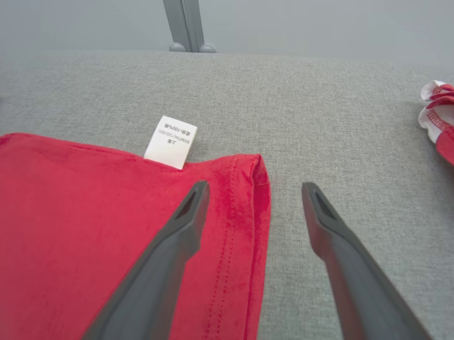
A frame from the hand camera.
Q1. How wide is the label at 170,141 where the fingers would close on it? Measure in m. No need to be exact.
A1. 0.03

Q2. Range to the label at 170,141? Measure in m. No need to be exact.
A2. 0.16

